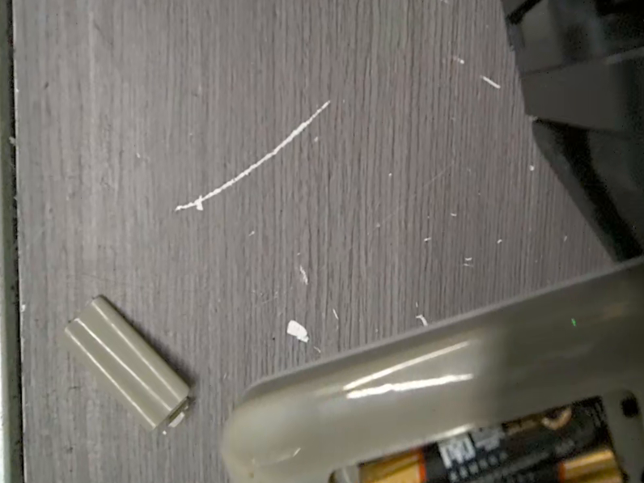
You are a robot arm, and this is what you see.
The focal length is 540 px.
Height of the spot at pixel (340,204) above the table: 0.0 cm
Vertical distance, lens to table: 24.7 cm
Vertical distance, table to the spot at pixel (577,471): 16.1 cm
